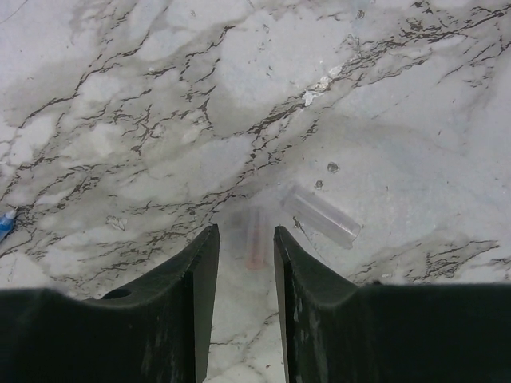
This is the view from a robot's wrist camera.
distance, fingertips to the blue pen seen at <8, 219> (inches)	5.1
